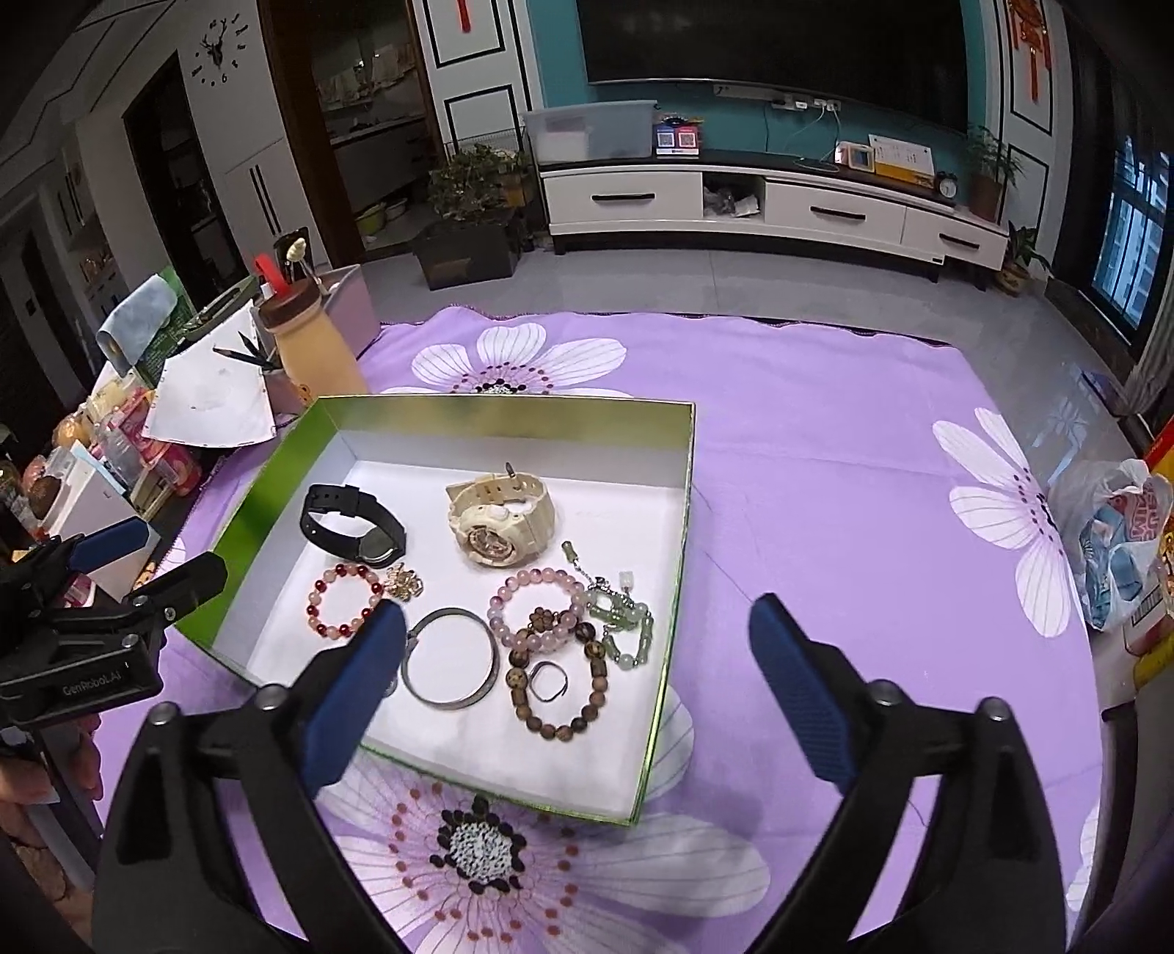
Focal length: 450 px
Suppose the image is mirrored across its vertical midline. Is the black watch seen at (385, 544) then left or right of centre?
(A) right
(B) left

(A) right

If you faced the camera, which of your ears, right or left, would be nearer to the black watch seen at (385, 544)?
(A) left
(B) right

(B) right

